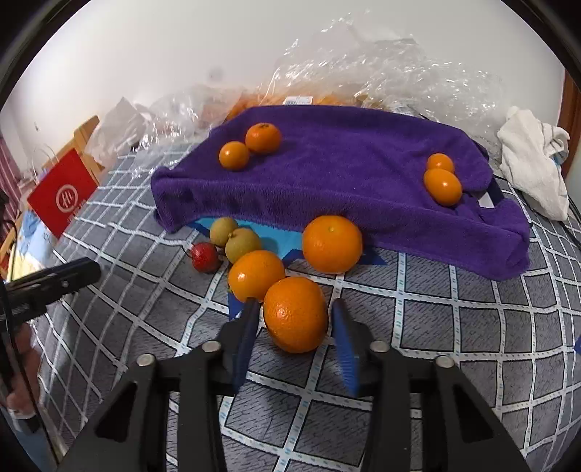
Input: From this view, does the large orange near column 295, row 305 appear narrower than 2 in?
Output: Yes
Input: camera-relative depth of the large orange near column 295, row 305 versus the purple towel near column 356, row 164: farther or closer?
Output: Closer
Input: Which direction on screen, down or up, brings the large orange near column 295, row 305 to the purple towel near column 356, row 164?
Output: Up
